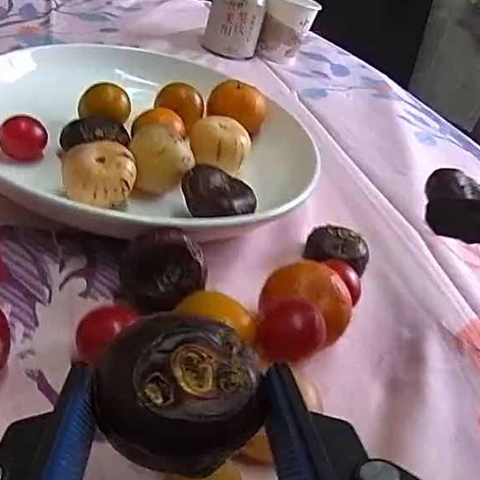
Does the part of the white plate at <43, 83> fall inside the right half of the frame?
no
First claim: the dark fruit at <178, 399> is not nearer the camera than the pale yellow fruit at <221, 141>. Second claim: the pale yellow fruit at <221, 141> is not nearer the camera than the dark fruit at <178, 399>. Which is mistaken, the first claim or the second claim?
the first claim
